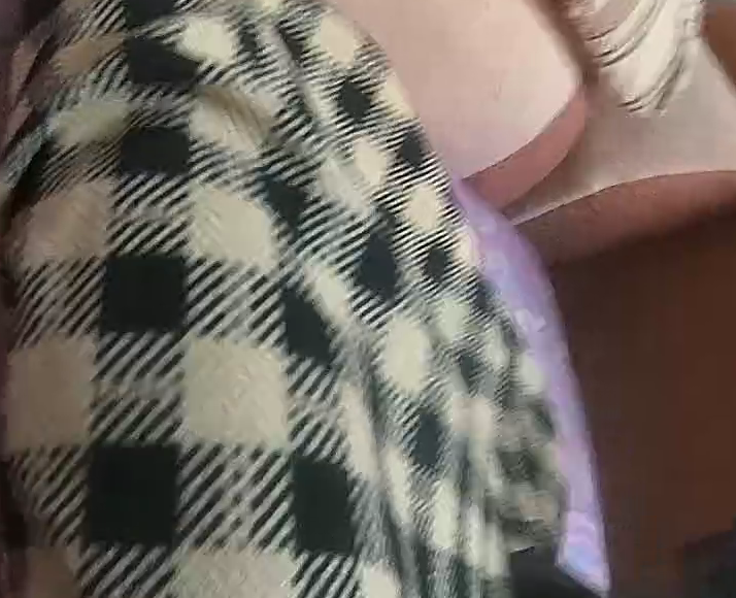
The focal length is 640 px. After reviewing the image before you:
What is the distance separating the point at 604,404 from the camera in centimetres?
72.1

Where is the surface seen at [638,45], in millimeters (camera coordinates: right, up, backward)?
(261, 243, -522)

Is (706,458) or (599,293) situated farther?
(599,293)

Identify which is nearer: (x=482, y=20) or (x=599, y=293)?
(x=482, y=20)

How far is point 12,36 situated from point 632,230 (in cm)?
73.8

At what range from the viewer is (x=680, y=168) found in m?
0.674

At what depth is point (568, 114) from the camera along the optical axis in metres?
0.586

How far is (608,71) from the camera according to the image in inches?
21.52

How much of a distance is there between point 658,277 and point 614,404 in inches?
6.70

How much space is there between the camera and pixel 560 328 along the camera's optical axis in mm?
734

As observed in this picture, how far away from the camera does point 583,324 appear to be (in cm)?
76.8

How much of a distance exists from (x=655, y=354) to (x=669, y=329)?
0.037 meters

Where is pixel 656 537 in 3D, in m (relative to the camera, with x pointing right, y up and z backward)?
(0.344, -0.238, -0.640)

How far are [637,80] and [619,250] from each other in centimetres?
27.0

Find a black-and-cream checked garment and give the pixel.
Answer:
(241,432)

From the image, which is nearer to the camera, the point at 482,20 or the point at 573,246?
the point at 482,20

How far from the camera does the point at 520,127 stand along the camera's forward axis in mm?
567

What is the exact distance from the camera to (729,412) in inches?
25.84
